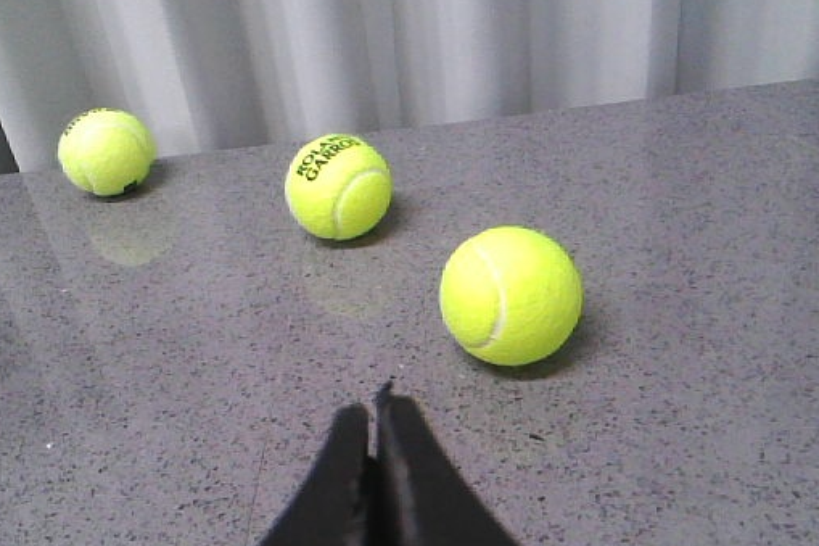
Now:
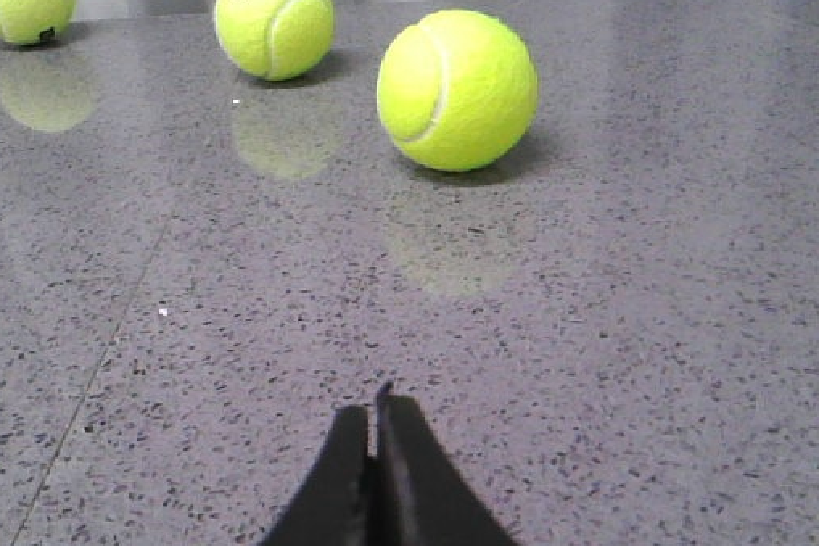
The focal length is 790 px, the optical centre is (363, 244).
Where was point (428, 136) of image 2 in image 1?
[489, 347]
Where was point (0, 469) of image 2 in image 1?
out of view
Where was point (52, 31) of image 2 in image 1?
[135, 183]
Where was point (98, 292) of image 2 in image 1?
[222, 515]
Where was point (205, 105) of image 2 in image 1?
[282, 273]
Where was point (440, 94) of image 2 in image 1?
[497, 316]
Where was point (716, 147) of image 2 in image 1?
[747, 327]
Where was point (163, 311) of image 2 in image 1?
hidden
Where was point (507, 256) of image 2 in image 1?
[566, 471]
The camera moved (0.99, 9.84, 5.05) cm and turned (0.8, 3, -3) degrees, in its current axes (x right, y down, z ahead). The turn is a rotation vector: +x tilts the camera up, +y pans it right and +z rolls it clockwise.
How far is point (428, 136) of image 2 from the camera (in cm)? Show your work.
Match in image 1: (489, 347)
Lens distortion: small
Corrected for the turn = (489, 347) rotated by (-0.8, -3, 3) degrees = (441, 363)
Parallax in y = 363 - 136 = 227 px
Pixels from centre = 363 - 244 = 119 px
Depth = (focal length * move down - pixels from centre * move ahead) / parallax = (790 * 9.84 - 119 * 5.05) / 227 = (7773.6 - 600.95) / 227 = 7172.65 / 227 = 31.6 cm
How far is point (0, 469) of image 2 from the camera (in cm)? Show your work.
Match in image 1: out of view, so can't triangulate
Depth by eye ~ 21.0 cm
